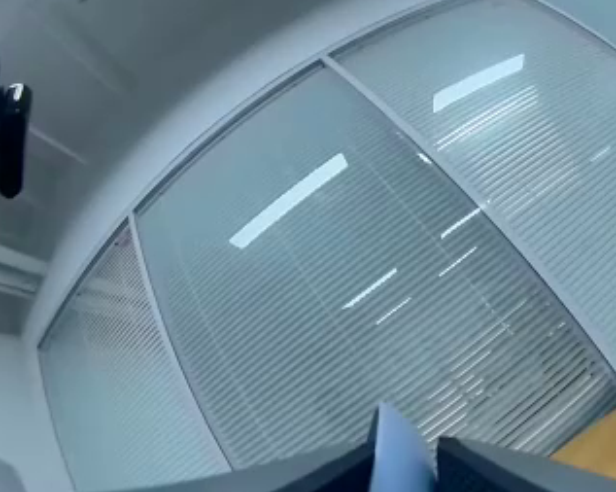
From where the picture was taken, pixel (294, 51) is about 141cm away.
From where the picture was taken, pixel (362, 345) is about 78cm away.
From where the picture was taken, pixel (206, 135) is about 138cm away.
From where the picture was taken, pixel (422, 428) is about 63cm away.
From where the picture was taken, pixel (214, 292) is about 106cm away.
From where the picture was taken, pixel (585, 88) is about 76cm away.
